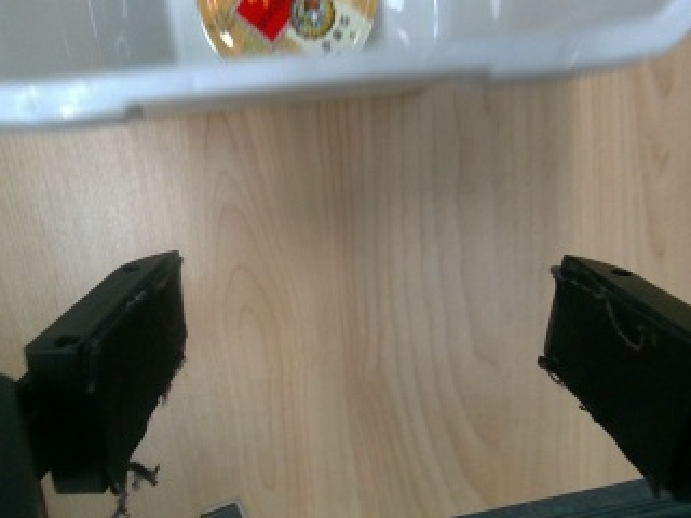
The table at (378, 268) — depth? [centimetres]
23.8
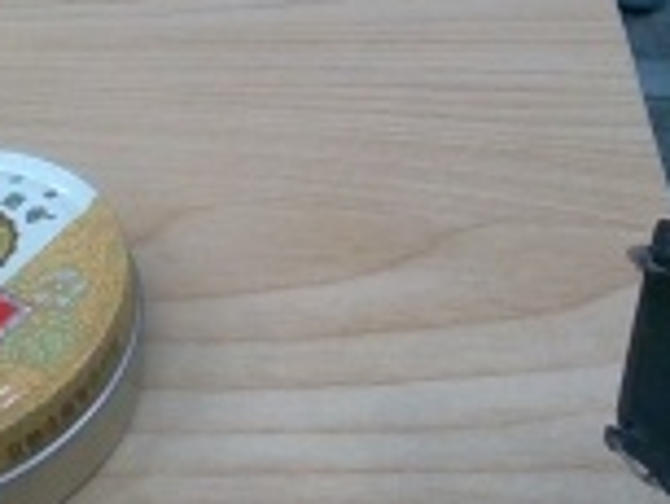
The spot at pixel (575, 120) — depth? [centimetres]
21.8
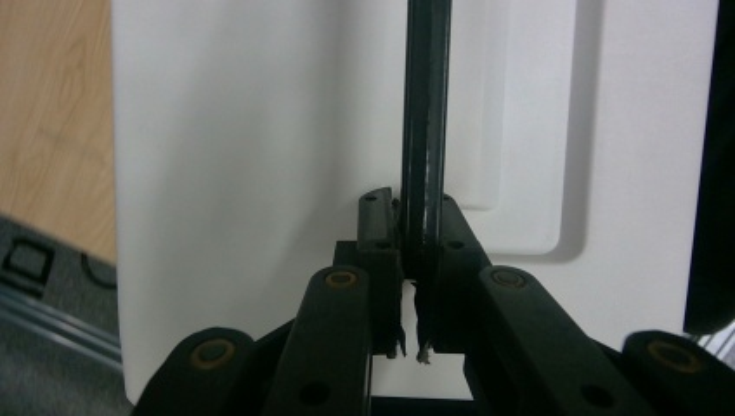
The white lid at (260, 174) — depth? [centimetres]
14.4
